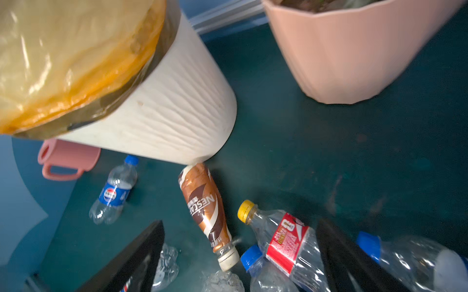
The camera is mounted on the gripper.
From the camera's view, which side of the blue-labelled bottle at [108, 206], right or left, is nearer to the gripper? right
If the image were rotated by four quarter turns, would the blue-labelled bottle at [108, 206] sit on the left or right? left
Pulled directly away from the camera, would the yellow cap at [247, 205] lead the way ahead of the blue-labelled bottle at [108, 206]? no
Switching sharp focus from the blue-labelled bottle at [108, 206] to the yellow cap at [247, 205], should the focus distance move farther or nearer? nearer
